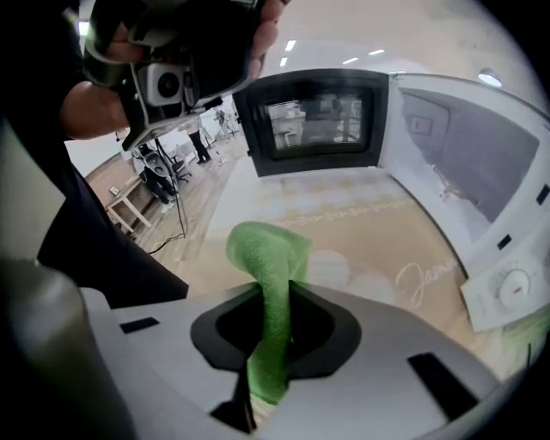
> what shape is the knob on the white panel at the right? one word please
round
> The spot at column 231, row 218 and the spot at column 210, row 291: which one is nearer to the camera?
spot at column 210, row 291
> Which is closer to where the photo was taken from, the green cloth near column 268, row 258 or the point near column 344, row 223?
green cloth
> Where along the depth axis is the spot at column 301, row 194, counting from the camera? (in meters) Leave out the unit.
0.295
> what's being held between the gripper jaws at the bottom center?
it's a soft green cloth.
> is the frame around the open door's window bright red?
no, the frame around that window is black.
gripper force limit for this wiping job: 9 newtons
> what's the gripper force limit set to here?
9 newtons
